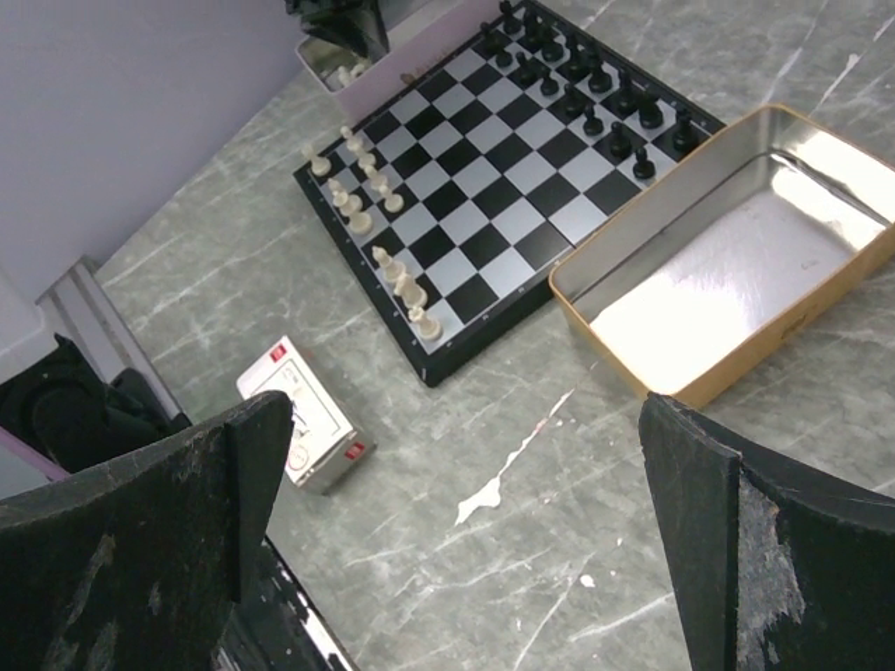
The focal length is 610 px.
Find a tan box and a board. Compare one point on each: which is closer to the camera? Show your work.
Tan box: pixel (762, 229), depth ≈ 40.0 cm
Board: pixel (511, 184), depth ≈ 47.4 cm
Depths: 40.0 < 47.4
Answer: tan box
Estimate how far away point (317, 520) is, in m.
0.420
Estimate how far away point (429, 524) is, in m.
0.391
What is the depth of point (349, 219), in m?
0.519
